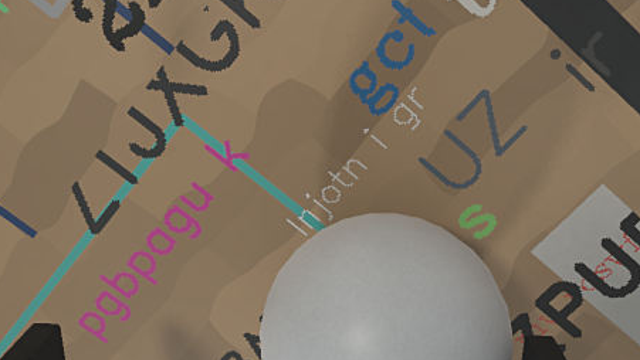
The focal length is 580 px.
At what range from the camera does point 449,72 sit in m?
0.142

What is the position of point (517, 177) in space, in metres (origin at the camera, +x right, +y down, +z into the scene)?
(0.051, -0.001, 0.149)

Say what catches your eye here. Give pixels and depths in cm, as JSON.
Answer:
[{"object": "ball", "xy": [386, 332], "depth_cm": 10.6}]

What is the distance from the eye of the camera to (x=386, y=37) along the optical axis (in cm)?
14.0

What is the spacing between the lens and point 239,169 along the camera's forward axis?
0.153m

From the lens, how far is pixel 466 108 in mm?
145

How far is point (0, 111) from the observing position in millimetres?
152

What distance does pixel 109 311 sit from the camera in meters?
0.168

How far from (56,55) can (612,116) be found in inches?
5.51

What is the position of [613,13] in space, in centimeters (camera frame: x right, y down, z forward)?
(7.0, -4.0, 13.6)

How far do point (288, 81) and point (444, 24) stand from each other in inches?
1.59

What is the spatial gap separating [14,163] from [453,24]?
0.390ft

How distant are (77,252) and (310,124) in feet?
0.246

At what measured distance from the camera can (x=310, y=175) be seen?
15.2 cm

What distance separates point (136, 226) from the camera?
15.9cm
